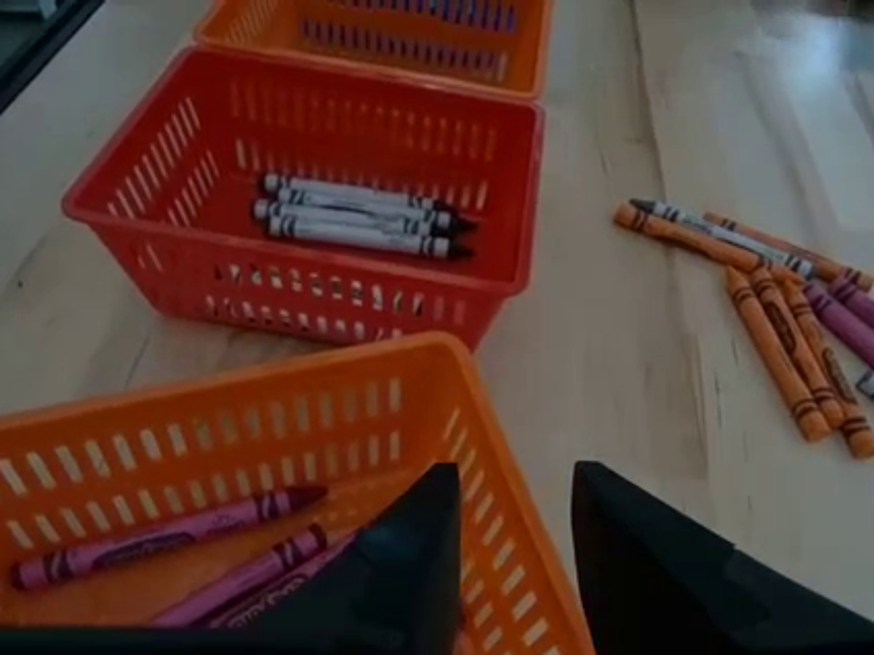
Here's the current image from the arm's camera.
Find the true width of the red basket near (246, 114). No need to be exact. Tell me briefly. Answer: Close to 15 centimeters.
please estimate depth for the orange crayon near (806, 414)
No need to be exact. Tell me briefly. Answer: Depth: 26 centimeters.
From where this photo was taken, how far away is the purple crayon near (839, 319)? No need to be exact. Tell me briefly. Answer: Looks like 30 centimeters.
